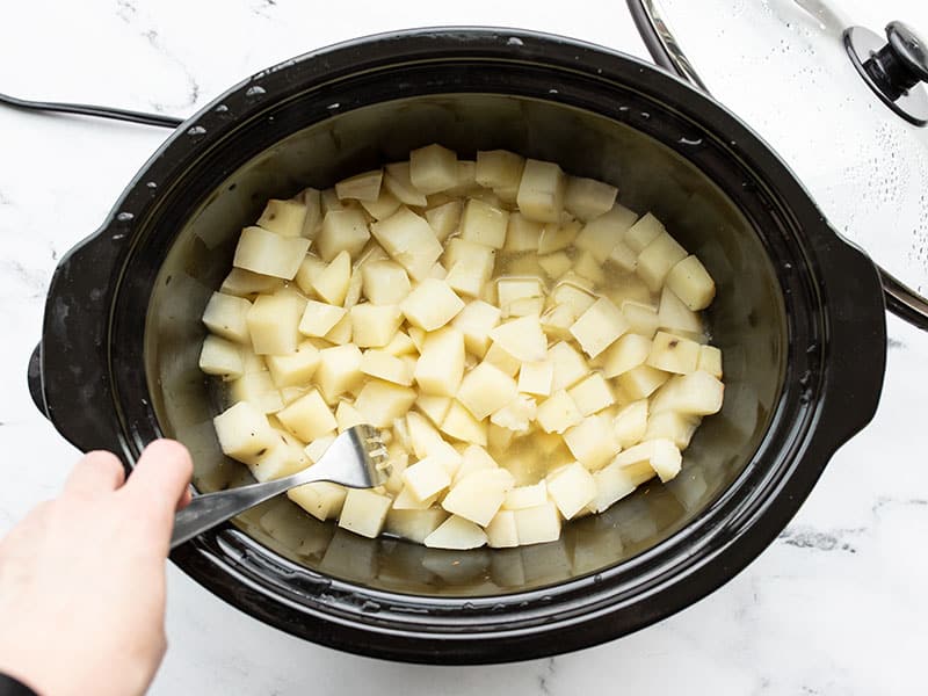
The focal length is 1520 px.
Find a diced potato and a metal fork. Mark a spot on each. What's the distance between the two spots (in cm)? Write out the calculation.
Diced potato: pixel (269, 253), depth ≈ 75.0 cm
Metal fork: pixel (333, 465), depth ≈ 70.7 cm
Offset in the image plane ≈ 10.7 cm
Depth offset = 75.0 - 70.7 = 4.3 cm
Straight-line distance = √(offset in the image plane² + depth offset²) = √(10.7² + 4.3²) = 11.5 cm
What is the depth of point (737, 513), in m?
0.682
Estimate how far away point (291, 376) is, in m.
0.750
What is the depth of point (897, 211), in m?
0.728
